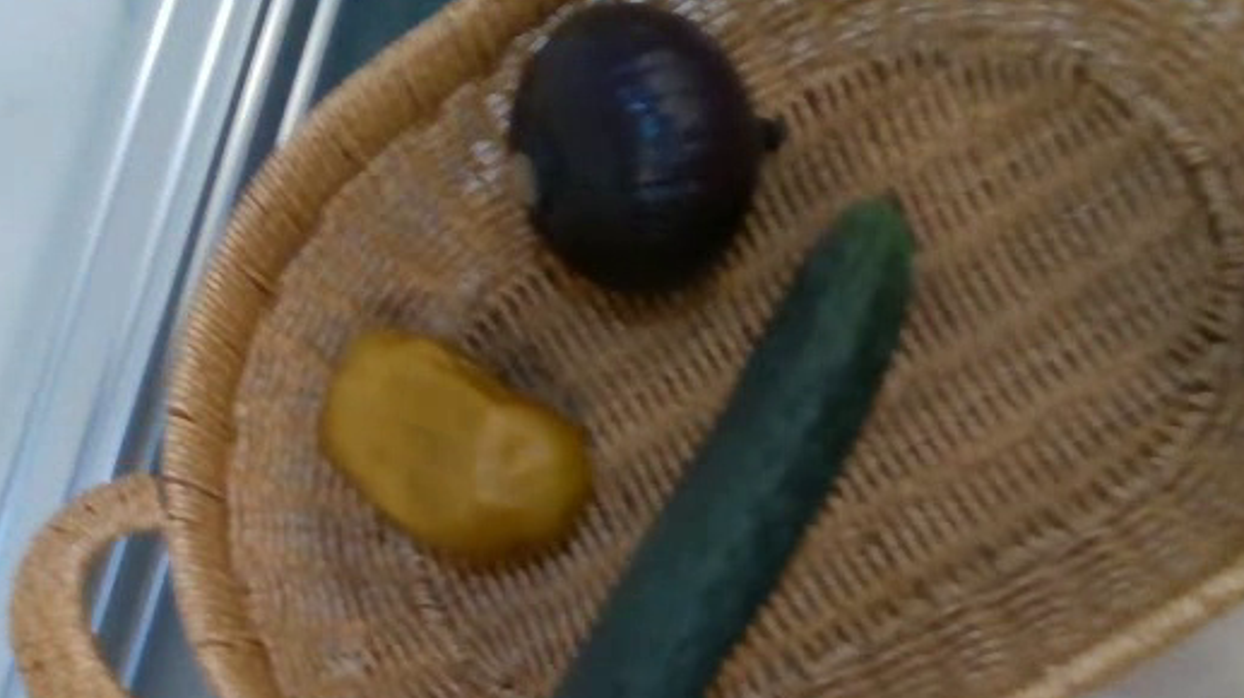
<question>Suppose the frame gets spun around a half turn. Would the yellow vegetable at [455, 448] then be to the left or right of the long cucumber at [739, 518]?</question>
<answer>right</answer>
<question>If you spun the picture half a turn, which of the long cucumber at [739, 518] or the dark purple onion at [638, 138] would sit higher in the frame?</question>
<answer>the long cucumber</answer>
